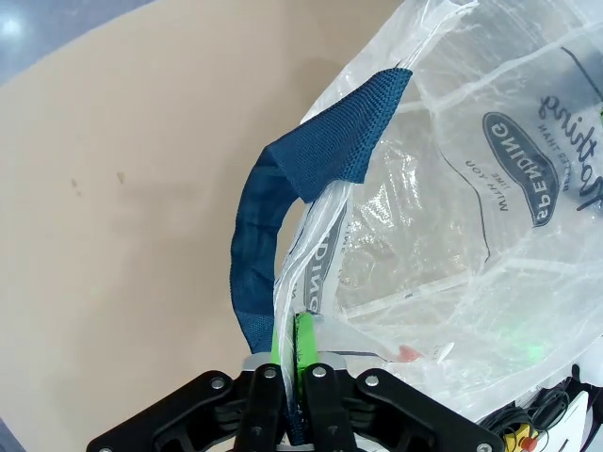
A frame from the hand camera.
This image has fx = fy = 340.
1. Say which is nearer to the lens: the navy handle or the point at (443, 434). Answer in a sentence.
Of the two, the navy handle and the point at (443, 434), the one nearest the camera is the point at (443, 434).
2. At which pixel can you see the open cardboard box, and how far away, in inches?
The camera can't see the open cardboard box from here.
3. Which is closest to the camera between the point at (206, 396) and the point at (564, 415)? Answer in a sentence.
Of the point at (206, 396) and the point at (564, 415), the shallower in depth is the point at (206, 396).
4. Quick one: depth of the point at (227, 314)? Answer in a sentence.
As far as I can tell, the point at (227, 314) is 14.6 inches from the camera.
